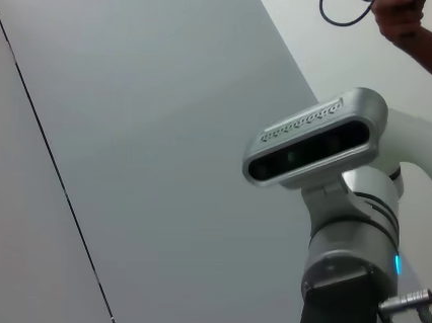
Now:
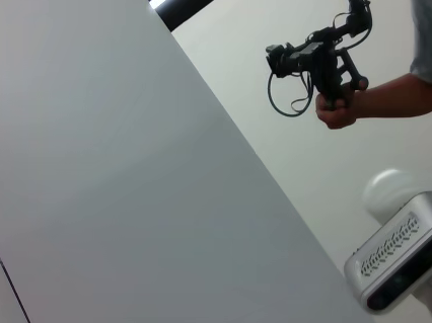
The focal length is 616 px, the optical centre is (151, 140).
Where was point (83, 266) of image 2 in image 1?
[137, 195]
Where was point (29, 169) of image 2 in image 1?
[95, 98]
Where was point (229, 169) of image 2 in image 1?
[290, 116]
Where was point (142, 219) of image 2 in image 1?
[198, 156]
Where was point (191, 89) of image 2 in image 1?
[260, 33]
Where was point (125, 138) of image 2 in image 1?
[189, 76]
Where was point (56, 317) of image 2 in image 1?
[108, 239]
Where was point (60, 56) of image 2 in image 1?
out of view
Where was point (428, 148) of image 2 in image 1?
out of view
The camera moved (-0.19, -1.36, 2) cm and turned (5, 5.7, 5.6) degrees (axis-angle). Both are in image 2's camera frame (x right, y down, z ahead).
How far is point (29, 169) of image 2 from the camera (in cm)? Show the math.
Match in image 1: (95, 98)
Lens distortion: small
Corrected for the turn = (95, 98) rotated by (-5, -5.7, -5.6) degrees = (31, 160)
Shift in y = 160 - 169 = -9 px, too small to triangulate
Estimated depth ≈ 97.1 cm
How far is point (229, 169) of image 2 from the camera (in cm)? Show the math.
Match in image 1: (290, 116)
Lens distortion: small
Corrected for the turn = (290, 116) rotated by (-5, -5.7, -5.6) degrees = (226, 159)
Shift in y = 159 - 169 = -10 px
Pixels from centre = 159 - 140 = 19 px
Depth = (focal length · move down - pixels from centre · move ahead) / shift = (616 · (-1.36) - 19 · 2) / (-10) = (-837.76 - 38) / (-10) = -875.76 / (-10) = 87.6 cm
